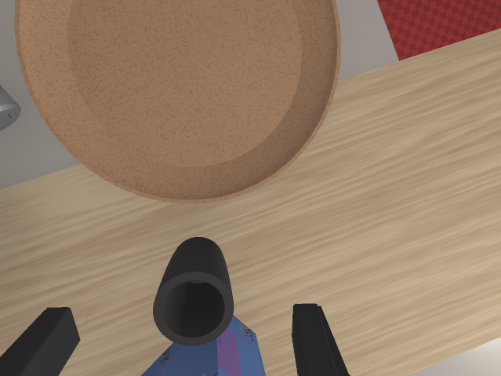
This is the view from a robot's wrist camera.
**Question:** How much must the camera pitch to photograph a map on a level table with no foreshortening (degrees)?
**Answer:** 11

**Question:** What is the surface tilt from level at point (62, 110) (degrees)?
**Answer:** 26

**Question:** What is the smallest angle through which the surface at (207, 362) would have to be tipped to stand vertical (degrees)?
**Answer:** 0

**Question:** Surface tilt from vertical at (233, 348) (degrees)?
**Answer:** 0

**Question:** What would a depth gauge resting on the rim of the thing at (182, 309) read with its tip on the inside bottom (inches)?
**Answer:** 2

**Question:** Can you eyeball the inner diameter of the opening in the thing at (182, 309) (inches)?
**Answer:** 1

